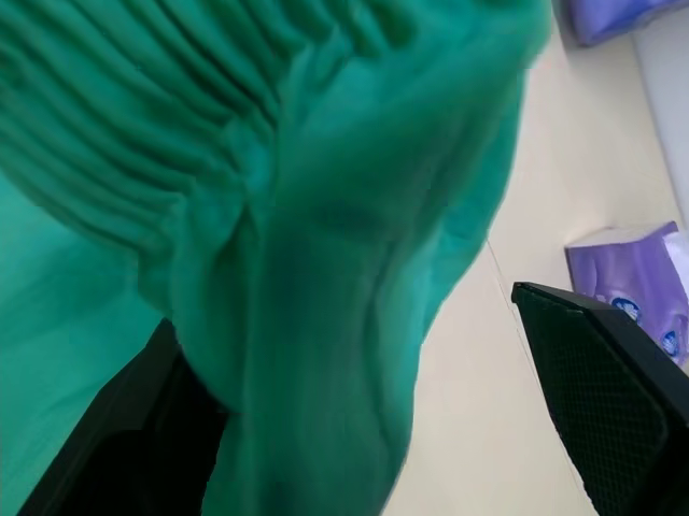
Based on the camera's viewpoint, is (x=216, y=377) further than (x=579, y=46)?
No

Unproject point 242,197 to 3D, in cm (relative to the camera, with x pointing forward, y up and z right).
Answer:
(6.8, 1.0, -1.6)

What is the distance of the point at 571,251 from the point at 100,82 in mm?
394

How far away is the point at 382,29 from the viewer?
72mm

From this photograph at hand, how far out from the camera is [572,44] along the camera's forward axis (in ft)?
1.370

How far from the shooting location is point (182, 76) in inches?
2.73

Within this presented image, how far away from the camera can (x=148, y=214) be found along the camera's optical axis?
0.243ft

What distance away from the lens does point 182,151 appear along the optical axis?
7.2cm

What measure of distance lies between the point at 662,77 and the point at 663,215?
0.553 feet

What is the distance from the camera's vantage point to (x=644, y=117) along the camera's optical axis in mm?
528

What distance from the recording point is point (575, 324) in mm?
78

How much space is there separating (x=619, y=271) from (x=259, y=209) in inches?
14.89

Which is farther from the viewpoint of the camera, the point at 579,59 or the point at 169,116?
the point at 579,59

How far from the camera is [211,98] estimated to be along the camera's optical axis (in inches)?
2.80

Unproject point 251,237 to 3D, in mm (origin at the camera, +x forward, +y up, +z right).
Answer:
(66, 3, -14)

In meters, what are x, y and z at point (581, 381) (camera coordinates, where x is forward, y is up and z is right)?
(0.076, -0.022, 0.043)

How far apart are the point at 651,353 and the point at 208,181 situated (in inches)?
3.01

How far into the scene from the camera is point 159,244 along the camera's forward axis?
0.072 metres

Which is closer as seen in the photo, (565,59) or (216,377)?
(216,377)

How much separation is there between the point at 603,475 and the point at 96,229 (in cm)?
9.8

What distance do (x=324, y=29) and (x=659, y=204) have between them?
622 mm
